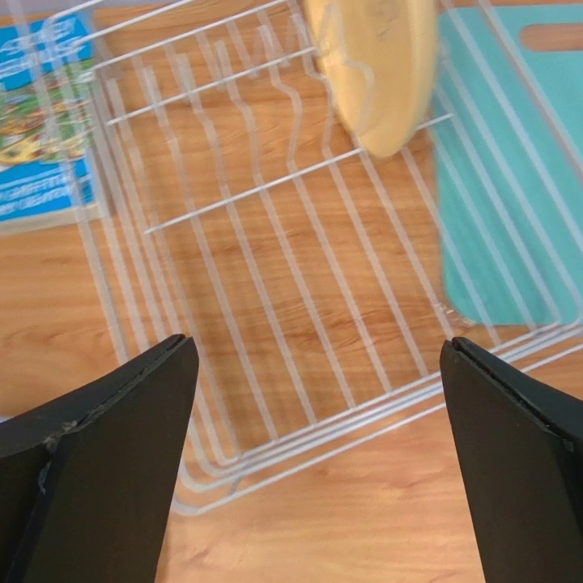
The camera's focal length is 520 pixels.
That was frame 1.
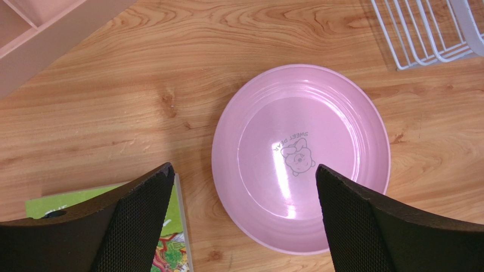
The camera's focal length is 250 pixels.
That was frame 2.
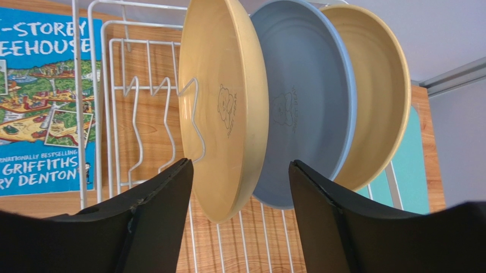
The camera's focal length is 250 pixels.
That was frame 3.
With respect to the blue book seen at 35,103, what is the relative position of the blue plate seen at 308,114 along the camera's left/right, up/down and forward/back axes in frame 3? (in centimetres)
Right: 26.6 cm, down: 1.6 cm and back: 5.0 cm
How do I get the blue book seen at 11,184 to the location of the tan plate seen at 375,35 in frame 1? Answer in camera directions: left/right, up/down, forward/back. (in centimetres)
Right: 29.8 cm, up: 8.6 cm and back: 8.3 cm
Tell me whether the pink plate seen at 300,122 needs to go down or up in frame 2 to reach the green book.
Down
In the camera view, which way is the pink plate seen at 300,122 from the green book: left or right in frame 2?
Right
